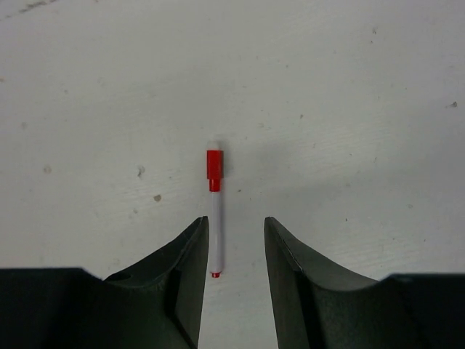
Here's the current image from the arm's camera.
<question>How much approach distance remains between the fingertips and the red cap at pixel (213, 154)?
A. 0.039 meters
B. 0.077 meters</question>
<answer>B</answer>
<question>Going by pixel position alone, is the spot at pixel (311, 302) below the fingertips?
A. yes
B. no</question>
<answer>A</answer>
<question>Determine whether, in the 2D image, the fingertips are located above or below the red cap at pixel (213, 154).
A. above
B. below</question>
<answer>B</answer>
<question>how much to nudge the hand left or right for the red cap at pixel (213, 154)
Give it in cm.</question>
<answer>left 1.8 centimeters</answer>
